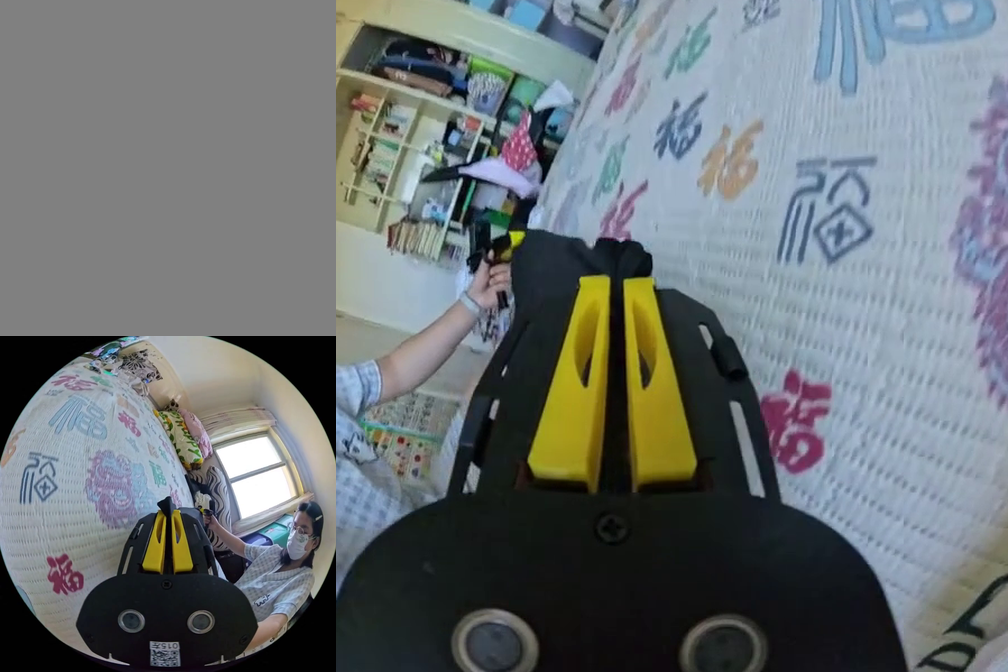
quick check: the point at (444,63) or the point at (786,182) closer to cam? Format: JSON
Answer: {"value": "point at (786,182)"}
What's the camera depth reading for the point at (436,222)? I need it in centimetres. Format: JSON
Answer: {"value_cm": 178}
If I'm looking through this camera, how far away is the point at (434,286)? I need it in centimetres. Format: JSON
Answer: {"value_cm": 212}
